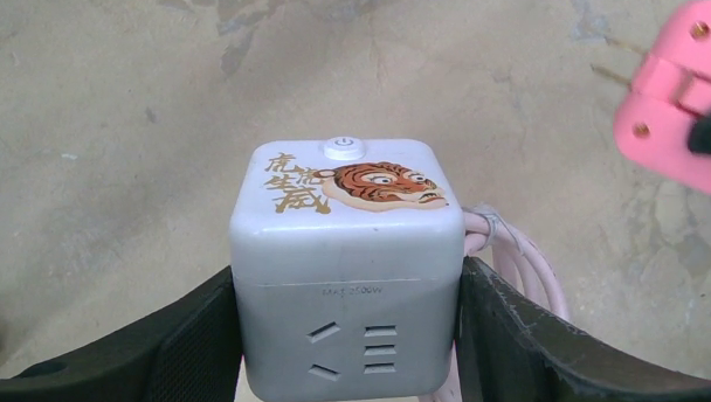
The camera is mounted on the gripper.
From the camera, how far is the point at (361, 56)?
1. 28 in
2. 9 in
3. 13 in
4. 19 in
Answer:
3
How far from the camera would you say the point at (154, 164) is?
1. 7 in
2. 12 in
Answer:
2
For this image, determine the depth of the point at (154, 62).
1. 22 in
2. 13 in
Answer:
2
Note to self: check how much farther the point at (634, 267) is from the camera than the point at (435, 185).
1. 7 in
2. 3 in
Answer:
1
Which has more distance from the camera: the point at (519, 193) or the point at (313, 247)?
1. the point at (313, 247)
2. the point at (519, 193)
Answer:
2
